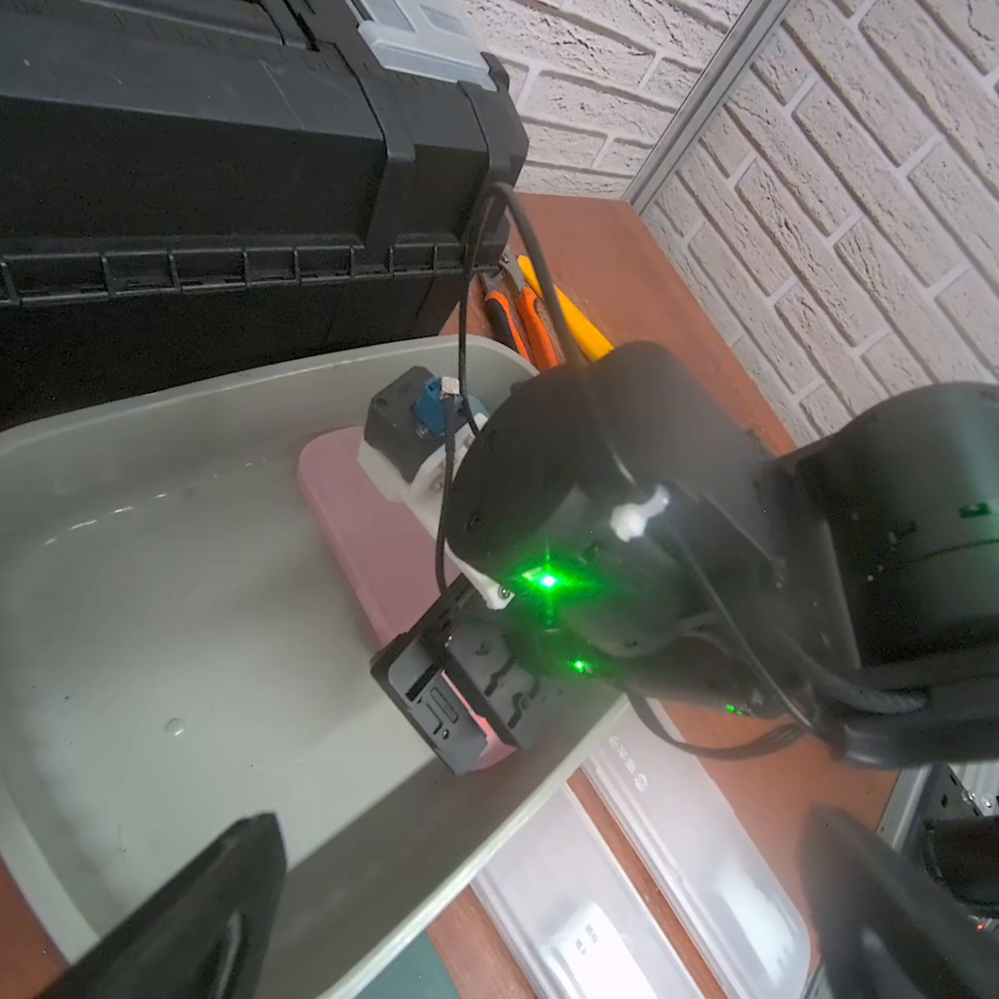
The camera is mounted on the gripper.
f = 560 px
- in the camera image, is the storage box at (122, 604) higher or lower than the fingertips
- Higher
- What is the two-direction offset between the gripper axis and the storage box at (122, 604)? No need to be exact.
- 206 mm to the left, then 71 mm down
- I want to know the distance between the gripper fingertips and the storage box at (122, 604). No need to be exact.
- Roughly 272 mm
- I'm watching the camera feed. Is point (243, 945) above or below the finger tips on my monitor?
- Below
